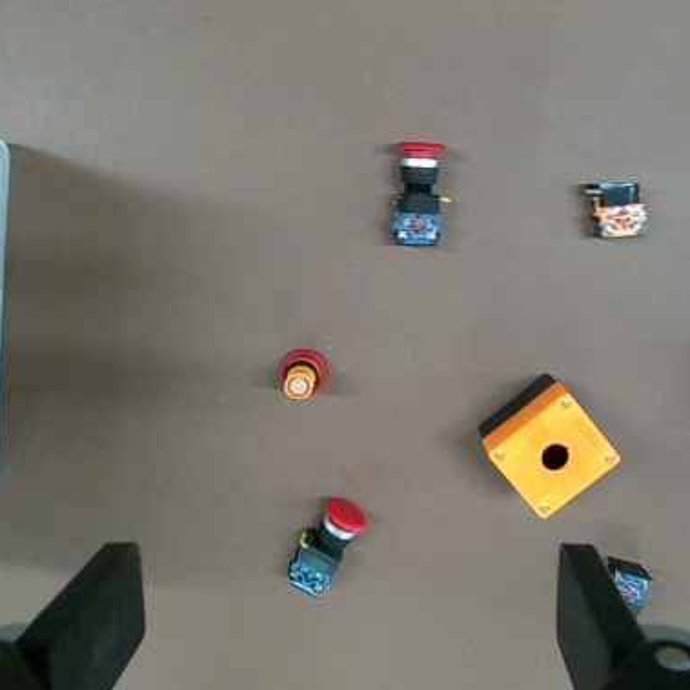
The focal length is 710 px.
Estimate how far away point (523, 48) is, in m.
0.542
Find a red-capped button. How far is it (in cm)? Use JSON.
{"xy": [341, 510], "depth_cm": 58.8}
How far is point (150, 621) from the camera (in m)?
0.618
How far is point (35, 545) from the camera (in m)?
0.600
